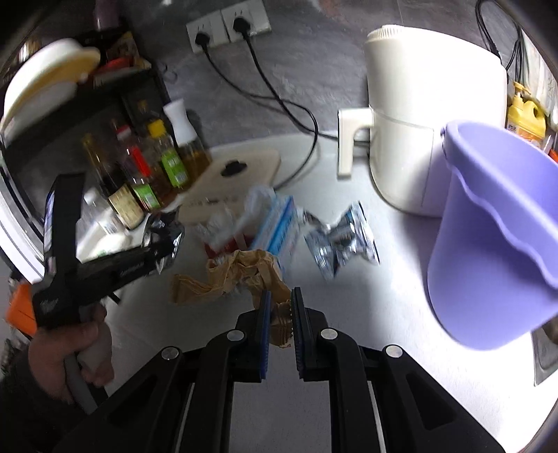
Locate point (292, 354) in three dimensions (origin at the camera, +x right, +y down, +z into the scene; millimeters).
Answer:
(13, 112, 186)

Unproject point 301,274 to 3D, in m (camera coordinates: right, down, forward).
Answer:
(0.026, 0.042, 0.250)

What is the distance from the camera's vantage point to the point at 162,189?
424mm

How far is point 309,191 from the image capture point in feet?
1.186

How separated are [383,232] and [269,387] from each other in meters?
0.233

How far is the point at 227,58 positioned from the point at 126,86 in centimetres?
28.6

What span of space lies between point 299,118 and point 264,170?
14.8 centimetres

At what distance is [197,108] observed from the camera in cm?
41.9

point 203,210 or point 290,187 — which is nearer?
point 203,210

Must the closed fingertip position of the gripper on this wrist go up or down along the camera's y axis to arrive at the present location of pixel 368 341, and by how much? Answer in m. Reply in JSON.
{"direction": "down", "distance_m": 0.063}

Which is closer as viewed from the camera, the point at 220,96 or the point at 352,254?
the point at 352,254

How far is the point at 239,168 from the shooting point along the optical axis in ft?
1.353

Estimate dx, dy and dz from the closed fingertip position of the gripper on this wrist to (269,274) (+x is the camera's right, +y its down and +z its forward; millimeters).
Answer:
(-8, -11, 19)

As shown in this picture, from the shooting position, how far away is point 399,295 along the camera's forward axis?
0.658 feet

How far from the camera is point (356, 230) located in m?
0.218

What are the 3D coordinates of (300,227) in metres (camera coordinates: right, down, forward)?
(0.030, -0.016, 0.300)

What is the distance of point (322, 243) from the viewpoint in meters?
0.242

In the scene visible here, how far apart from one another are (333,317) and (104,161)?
19.60 inches

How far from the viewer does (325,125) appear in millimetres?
411

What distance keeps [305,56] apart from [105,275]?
18.12 inches

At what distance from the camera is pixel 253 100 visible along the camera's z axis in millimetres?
393

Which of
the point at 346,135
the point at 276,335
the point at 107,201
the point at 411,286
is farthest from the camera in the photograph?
the point at 107,201

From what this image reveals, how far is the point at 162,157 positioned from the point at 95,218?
8.93 inches

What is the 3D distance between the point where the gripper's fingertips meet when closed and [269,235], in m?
0.096

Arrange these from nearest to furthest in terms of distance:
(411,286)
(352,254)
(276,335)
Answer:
1. (276,335)
2. (411,286)
3. (352,254)

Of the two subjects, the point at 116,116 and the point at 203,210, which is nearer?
the point at 203,210

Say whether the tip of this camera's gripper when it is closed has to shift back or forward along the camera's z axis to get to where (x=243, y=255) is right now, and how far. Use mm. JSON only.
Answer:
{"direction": "forward", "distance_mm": 25}
